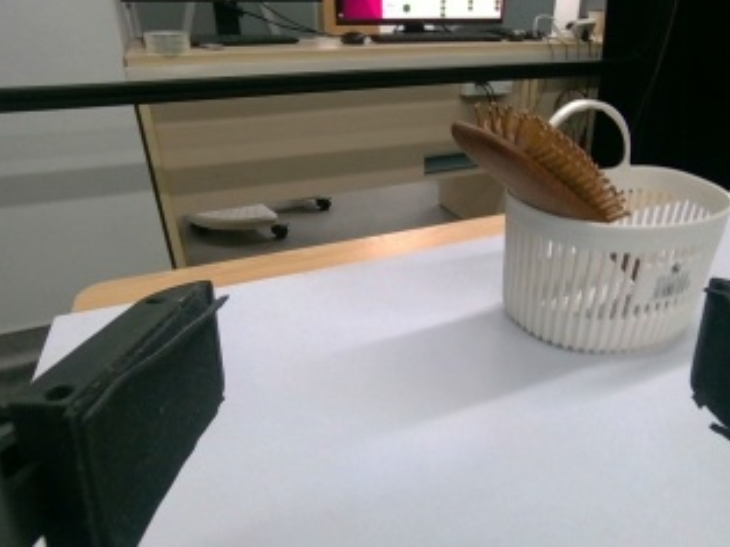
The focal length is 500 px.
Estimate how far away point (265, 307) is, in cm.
41.4
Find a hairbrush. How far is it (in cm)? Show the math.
Location: (522, 149)
Opposite edges: (517, 197), (567, 137)
Size in the image = √((567 − 517)² + (197 − 137)²) = 78 px
Physical size ≈ 4.7 cm
Distance = focal length × physical size ÷ size in the image = 500 × 4.7 ÷ 78 = 30.1 cm
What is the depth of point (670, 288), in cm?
33.4
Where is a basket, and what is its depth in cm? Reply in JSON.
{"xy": [603, 281], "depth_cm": 32.7}
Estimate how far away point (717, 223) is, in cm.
32.2
